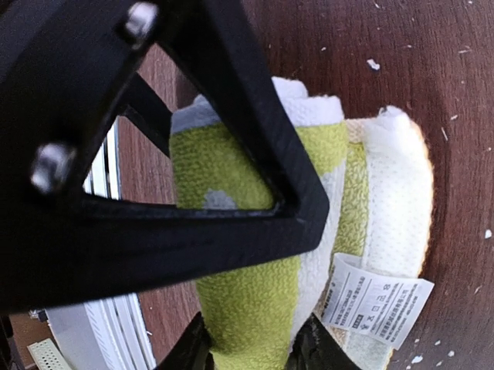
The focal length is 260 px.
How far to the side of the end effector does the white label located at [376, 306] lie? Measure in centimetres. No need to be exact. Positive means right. +4
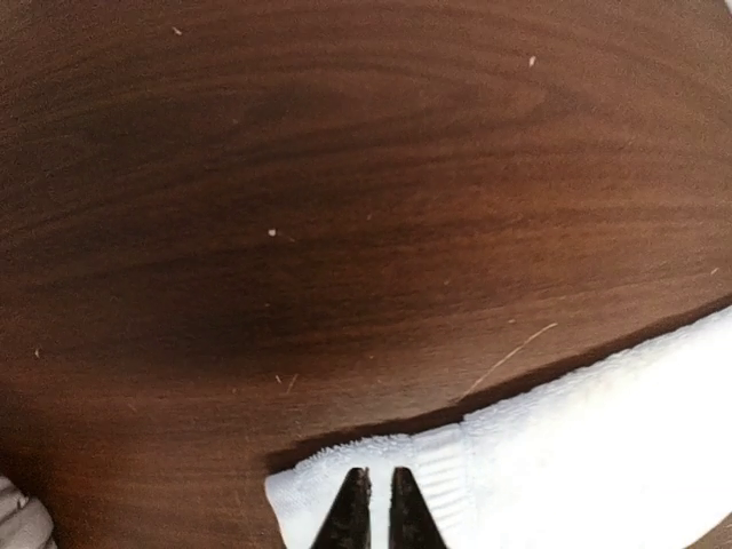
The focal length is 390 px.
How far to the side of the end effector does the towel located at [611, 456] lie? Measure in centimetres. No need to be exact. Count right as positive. +12
